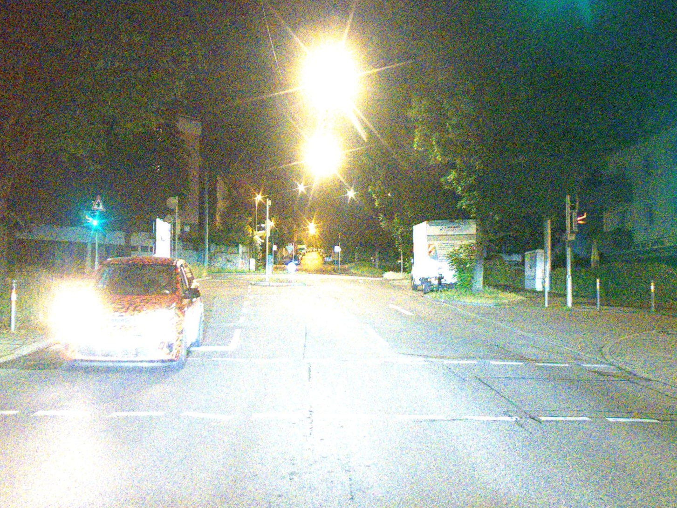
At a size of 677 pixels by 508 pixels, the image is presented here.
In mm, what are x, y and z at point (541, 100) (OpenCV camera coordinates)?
(6768, -4872, 25105)

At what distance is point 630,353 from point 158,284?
801 centimetres

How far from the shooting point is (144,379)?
955cm

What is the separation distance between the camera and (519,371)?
1065 cm

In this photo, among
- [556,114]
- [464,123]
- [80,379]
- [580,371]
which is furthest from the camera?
[556,114]

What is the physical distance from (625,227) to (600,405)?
1612 inches

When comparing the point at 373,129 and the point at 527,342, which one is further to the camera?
the point at 373,129

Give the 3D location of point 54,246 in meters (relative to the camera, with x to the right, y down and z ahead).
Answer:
(-23.00, -0.61, 60.64)

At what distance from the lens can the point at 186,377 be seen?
9565 mm

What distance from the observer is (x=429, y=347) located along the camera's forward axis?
13320 mm

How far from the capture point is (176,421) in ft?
23.1

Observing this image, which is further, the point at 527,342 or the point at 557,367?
the point at 527,342

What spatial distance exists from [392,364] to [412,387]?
2.08m

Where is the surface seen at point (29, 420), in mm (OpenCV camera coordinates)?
(-2898, 1488, 7024)

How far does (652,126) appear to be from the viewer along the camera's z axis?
4643 centimetres

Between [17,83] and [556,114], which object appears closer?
[17,83]

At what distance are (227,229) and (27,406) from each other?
69250mm

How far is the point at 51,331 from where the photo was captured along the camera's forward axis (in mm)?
13887

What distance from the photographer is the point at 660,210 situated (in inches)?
1606

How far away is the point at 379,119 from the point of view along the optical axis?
4253 cm

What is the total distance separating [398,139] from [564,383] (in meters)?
38.9

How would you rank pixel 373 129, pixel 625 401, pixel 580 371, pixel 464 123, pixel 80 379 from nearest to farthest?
1. pixel 625 401
2. pixel 80 379
3. pixel 580 371
4. pixel 464 123
5. pixel 373 129

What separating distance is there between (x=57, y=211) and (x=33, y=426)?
43885 mm
